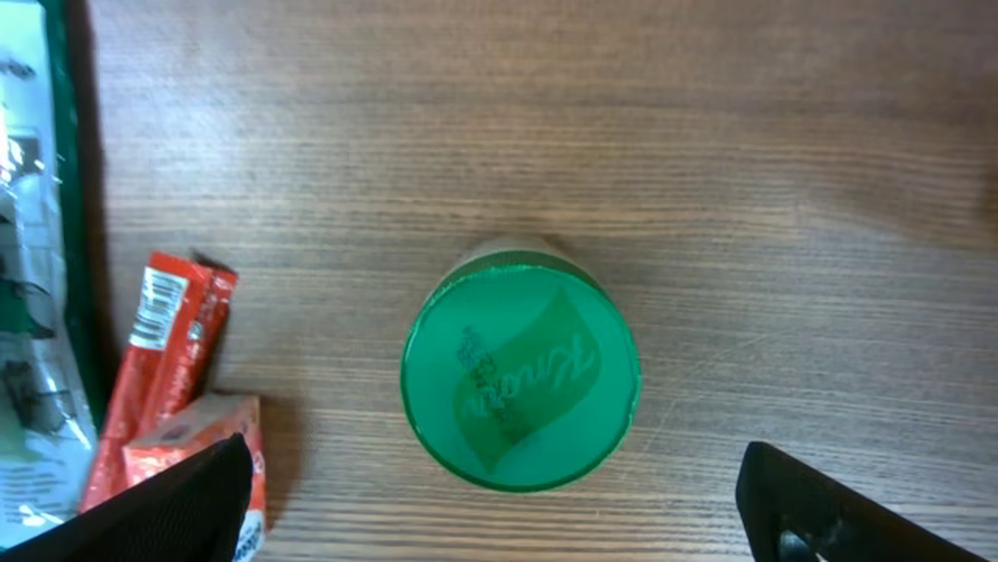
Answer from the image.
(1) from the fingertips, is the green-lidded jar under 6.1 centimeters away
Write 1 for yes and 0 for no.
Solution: 1
